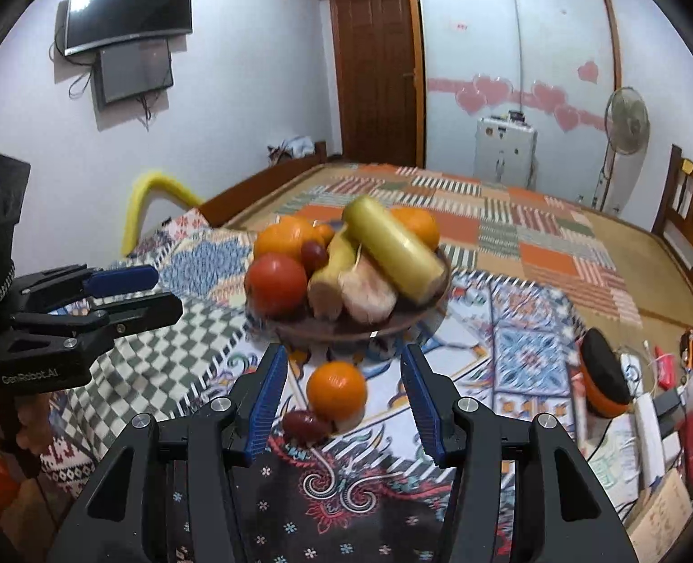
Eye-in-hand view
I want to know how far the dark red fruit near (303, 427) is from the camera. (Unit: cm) 14.5 centimeters or so.
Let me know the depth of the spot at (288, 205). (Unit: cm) 95.4 centimeters.
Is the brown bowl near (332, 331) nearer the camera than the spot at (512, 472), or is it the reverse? That would be the spot at (512, 472).
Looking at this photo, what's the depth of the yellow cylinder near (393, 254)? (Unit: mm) It's 213 millimeters away.
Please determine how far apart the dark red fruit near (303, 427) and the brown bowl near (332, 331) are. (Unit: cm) I'd say 7.7 centimeters.
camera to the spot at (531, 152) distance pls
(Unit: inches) Roughly 48.4 inches from the viewpoint.
